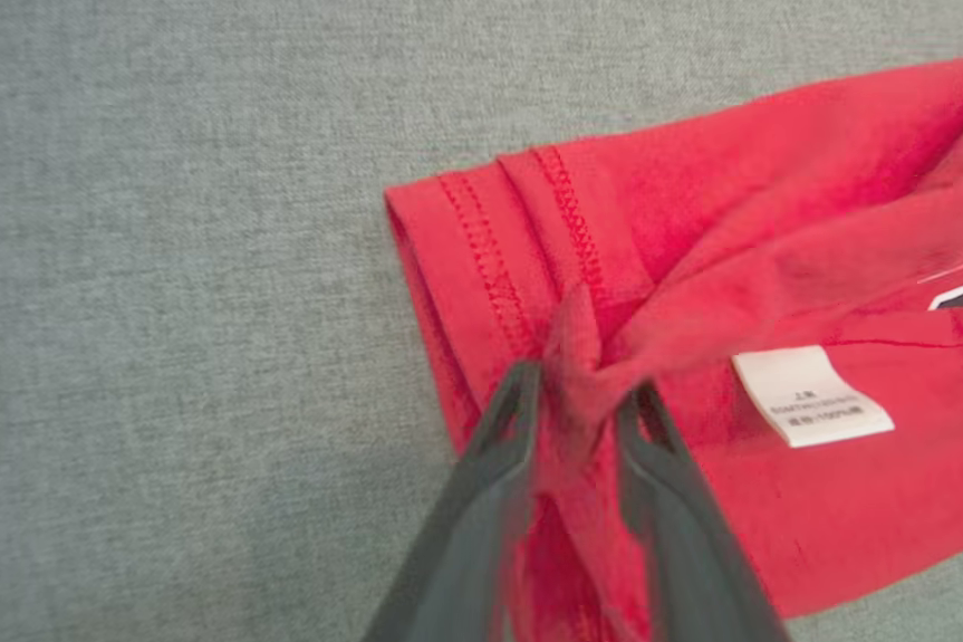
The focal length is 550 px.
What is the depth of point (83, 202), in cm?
11.1
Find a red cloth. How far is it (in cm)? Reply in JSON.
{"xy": [761, 226], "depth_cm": 14.8}
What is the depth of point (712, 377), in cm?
13.9
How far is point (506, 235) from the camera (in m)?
0.129
